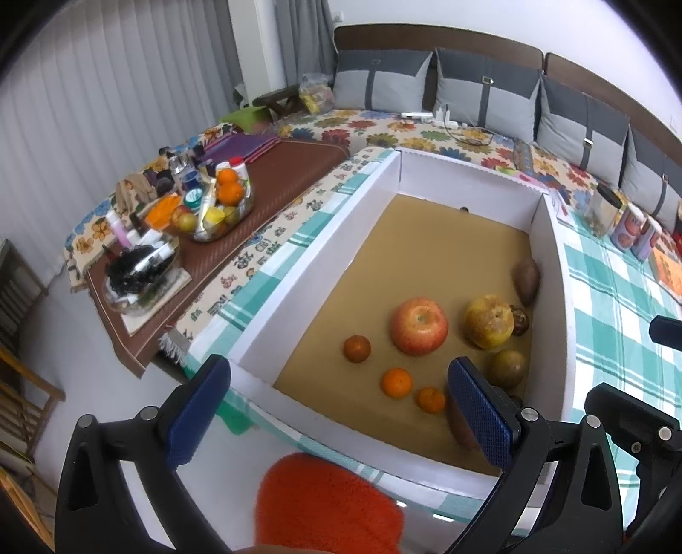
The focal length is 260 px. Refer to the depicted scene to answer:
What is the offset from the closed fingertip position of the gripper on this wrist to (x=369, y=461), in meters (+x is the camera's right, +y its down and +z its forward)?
(0.023, 0.089, 0.020)

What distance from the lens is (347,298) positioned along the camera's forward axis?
1.182ft

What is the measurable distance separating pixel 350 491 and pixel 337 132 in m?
1.183

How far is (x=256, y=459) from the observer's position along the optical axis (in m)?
0.824

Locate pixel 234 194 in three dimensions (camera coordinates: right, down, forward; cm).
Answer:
(-25.6, -21.7, 59.2)

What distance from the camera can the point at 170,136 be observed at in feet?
6.594

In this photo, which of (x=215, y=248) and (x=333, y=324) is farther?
(x=215, y=248)

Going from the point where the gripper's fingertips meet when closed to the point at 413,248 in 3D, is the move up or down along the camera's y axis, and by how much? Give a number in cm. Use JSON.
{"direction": "up", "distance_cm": 8.9}

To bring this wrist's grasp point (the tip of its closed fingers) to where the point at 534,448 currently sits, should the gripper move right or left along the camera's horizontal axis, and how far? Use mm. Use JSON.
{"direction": "right", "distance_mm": 55}

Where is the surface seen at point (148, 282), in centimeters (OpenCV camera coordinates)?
(-39.2, 0.1, 44.4)

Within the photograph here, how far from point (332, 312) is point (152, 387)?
1204 millimetres

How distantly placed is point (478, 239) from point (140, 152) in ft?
9.446

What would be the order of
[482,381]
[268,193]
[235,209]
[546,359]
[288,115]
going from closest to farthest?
[482,381] < [546,359] < [235,209] < [268,193] < [288,115]

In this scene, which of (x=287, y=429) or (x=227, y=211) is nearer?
(x=287, y=429)

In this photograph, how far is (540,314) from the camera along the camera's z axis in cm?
27.8

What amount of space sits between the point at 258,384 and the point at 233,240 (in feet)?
1.573

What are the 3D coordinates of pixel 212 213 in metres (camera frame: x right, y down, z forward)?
(-0.289, -0.158, 0.546)

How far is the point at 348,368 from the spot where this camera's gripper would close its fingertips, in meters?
0.180

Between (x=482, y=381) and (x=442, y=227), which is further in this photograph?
(x=442, y=227)

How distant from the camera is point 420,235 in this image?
431 mm

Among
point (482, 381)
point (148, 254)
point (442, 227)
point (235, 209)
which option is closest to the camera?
point (482, 381)

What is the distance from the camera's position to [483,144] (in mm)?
879

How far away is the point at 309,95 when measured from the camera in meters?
1.172

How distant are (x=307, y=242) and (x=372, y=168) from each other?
0.952 feet

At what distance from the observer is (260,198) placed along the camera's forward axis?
702 millimetres

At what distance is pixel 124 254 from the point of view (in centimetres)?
47.9

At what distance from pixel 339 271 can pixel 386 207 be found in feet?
0.641
